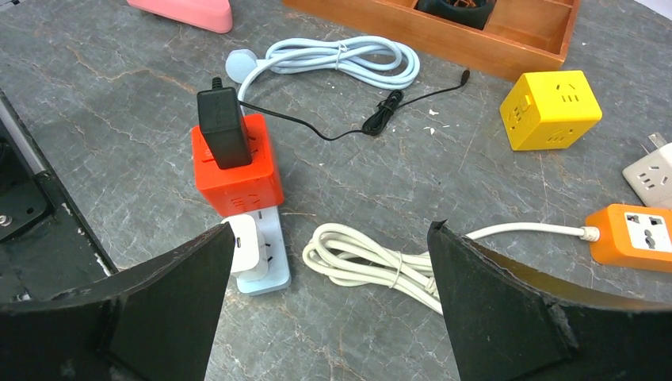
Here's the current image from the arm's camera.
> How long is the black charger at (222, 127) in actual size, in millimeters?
Around 61 mm long.
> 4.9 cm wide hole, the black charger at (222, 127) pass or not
Yes.
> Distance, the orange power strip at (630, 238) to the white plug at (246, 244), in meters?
Estimated: 0.324 m.
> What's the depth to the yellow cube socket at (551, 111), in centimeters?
Looks like 31.5 cm.
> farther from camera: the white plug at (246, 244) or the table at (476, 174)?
The table is deeper.
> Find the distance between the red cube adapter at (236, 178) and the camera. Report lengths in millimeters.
256 mm or so.
